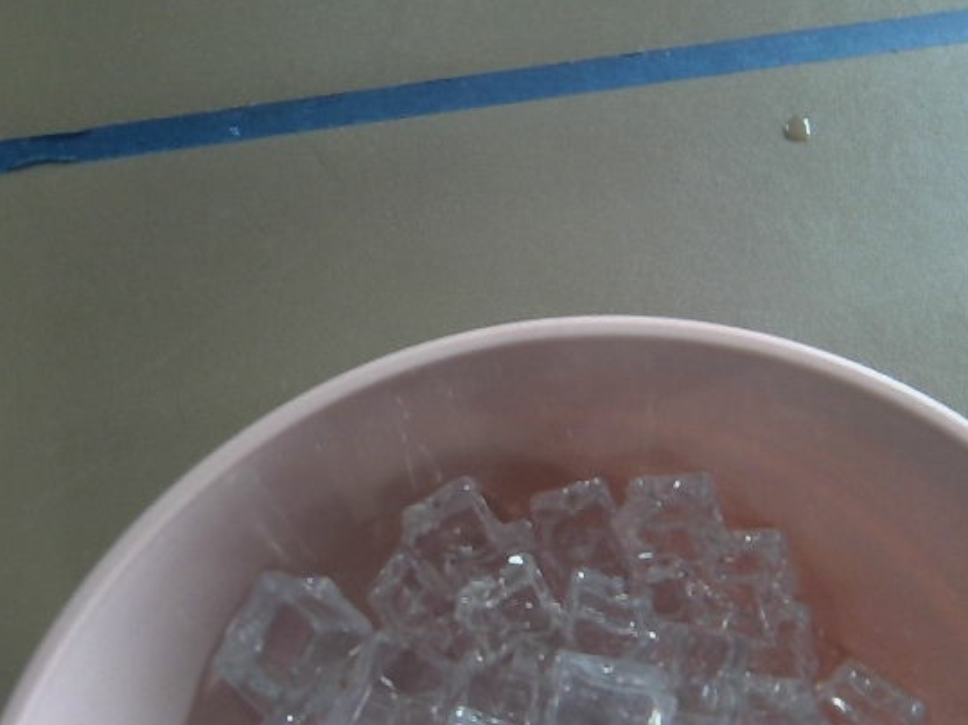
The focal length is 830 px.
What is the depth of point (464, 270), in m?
0.237
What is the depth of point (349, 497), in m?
0.171
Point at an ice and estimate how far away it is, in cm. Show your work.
Location: (293, 637)
Endpoints: (250, 701), (330, 582)
Size in pixels = sqrt((330 - 250)^2 + (701 - 582)^2) = 143 px
Physical size ≈ 3.0 cm
Depth = focal length * physical size / size in pixels = 830 * 3.0 / 143 = 17.4 cm
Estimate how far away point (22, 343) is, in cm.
23.3
